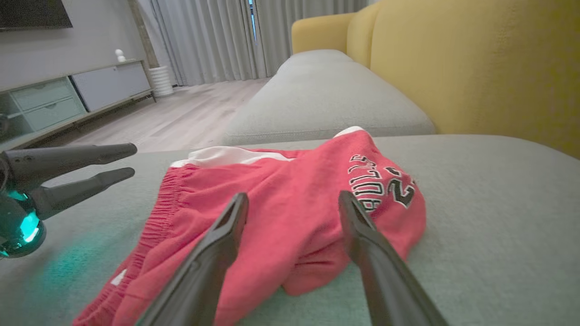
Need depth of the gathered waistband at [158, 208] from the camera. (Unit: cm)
16.9 cm

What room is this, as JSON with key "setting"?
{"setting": "living room"}

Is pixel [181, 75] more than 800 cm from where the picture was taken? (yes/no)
no

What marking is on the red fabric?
Black lettering with white outlines

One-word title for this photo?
Laundry

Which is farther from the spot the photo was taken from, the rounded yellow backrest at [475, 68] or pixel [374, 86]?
pixel [374, 86]

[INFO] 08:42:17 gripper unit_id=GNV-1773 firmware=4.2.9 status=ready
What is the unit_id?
GNV-1773

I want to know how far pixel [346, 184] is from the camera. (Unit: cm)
17.0 cm

